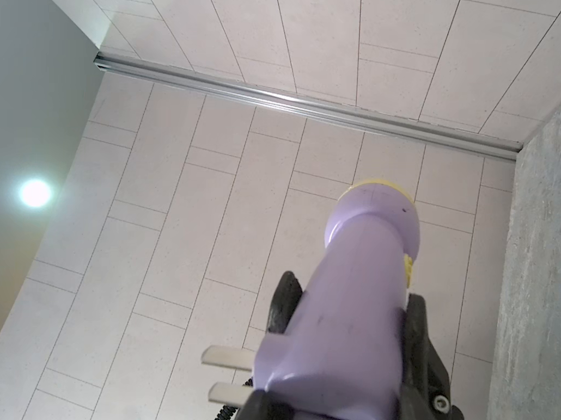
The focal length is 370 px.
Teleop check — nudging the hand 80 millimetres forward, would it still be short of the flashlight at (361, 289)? No
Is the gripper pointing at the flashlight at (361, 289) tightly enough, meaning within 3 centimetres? Yes
